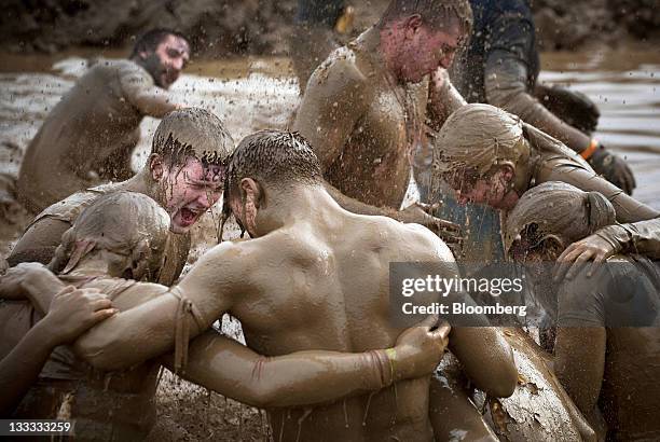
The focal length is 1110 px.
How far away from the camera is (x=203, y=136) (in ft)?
15.1

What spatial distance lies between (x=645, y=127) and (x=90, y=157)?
6171 mm

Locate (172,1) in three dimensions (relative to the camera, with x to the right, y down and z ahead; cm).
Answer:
(-255, -354, 1791)

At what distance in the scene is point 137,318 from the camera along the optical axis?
3.30 meters

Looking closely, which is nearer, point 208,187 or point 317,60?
point 208,187

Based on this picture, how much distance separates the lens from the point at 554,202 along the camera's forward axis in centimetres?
416

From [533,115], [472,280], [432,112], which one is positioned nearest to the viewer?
[472,280]

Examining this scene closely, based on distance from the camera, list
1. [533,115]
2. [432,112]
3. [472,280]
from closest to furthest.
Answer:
[472,280]
[432,112]
[533,115]

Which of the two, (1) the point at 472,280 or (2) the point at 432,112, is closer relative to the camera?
(1) the point at 472,280

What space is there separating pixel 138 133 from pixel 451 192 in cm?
292

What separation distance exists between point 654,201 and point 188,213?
4933mm

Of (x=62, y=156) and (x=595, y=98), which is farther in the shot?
(x=595, y=98)

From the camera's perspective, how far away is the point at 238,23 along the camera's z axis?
694 inches

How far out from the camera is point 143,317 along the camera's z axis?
3303 mm

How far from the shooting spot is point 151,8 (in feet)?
58.6

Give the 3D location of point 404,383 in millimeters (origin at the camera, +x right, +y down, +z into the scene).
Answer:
(235, 509, 3480)

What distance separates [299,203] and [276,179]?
0.36 ft

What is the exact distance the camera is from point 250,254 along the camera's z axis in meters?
3.36

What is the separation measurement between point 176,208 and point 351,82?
94 centimetres

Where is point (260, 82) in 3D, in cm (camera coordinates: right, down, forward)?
(-79, -158, 1269)

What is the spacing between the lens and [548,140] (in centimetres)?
481

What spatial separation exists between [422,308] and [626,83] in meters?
10.7

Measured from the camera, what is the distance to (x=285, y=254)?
3.38 meters
